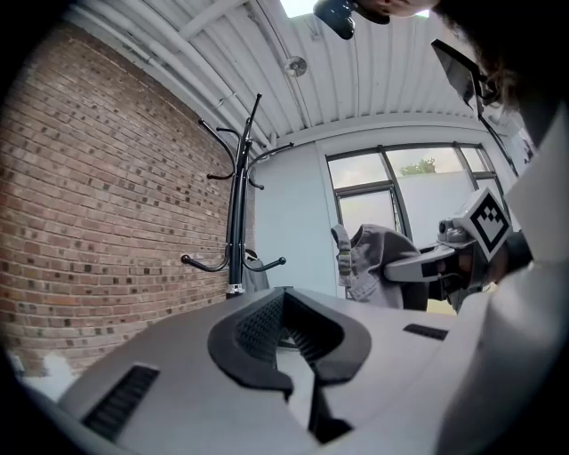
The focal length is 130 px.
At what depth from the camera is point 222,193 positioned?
1.40 metres

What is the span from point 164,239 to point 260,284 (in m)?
0.98

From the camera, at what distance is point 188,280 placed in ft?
2.93

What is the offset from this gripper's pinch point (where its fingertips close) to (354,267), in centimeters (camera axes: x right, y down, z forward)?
(9.9, 1.0, 7.5)

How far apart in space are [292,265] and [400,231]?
5.120 ft

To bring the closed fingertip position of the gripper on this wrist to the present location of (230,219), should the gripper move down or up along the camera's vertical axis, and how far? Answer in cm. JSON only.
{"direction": "up", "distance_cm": 7.3}

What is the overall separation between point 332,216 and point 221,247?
1.30 meters

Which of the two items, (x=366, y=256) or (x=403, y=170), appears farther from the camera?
(x=403, y=170)

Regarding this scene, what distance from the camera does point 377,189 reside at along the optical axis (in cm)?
164.7

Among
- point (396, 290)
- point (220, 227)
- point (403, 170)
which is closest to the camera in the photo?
point (396, 290)

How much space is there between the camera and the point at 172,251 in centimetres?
82.3

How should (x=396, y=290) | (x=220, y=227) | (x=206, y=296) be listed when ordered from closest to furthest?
1. (x=396, y=290)
2. (x=206, y=296)
3. (x=220, y=227)

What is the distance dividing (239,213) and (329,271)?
139.4 cm

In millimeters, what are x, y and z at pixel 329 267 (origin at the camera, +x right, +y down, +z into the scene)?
(534, 496, 1483)

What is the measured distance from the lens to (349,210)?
1804 millimetres

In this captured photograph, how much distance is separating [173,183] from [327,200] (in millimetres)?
1613

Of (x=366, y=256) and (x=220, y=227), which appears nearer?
(x=366, y=256)

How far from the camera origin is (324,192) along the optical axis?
5.415 ft

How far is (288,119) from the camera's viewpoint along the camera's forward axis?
163.1 centimetres

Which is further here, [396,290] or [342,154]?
[342,154]

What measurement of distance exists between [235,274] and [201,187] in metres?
1.13

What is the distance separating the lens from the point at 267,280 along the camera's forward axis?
1.53m

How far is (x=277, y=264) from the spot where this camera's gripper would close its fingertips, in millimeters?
256

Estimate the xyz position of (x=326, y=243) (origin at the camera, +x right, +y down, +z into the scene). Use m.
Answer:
(0.511, 0.219, 1.542)

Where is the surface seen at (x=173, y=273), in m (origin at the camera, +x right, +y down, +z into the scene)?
(-0.808, 0.352, 0.797)

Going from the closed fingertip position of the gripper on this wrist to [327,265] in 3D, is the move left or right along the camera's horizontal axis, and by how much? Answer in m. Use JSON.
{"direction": "right", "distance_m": 0.507}

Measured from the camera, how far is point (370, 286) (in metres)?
0.16
